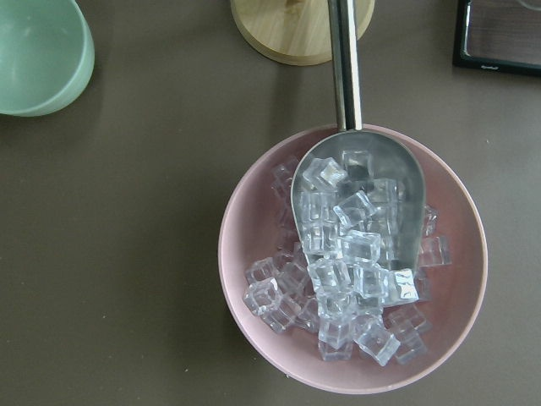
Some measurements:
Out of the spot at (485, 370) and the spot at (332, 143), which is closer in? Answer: the spot at (332, 143)
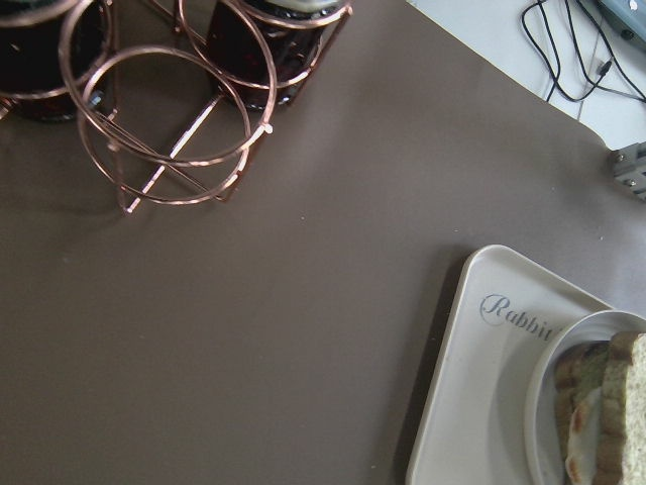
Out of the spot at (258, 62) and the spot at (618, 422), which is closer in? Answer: the spot at (258, 62)
